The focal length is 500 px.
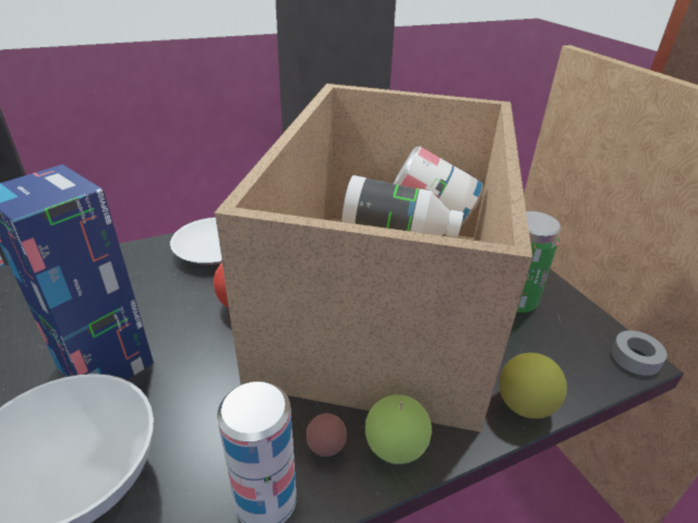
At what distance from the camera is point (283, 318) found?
0.477 metres

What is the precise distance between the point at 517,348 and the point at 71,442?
493mm

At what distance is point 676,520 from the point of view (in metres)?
1.065

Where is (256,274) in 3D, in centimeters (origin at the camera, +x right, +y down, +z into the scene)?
(-8.3, 1.1, 45.2)

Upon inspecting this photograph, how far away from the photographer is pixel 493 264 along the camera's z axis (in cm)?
39.3

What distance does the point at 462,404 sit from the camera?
0.493 metres

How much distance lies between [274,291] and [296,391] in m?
0.136

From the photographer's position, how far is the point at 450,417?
0.508 meters

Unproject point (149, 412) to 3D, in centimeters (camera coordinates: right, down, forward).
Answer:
(-17.9, 13.6, 45.4)

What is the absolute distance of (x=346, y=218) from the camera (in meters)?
0.561

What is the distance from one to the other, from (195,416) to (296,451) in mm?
113

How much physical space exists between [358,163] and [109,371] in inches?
17.60

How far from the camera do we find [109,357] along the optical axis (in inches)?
20.65

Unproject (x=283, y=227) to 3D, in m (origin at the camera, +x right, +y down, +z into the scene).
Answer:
(-0.054, -0.029, 0.416)

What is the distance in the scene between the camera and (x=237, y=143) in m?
2.635

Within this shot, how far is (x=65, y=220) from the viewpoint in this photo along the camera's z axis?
431 millimetres

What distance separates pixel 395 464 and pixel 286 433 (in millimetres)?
158

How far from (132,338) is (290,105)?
2070mm
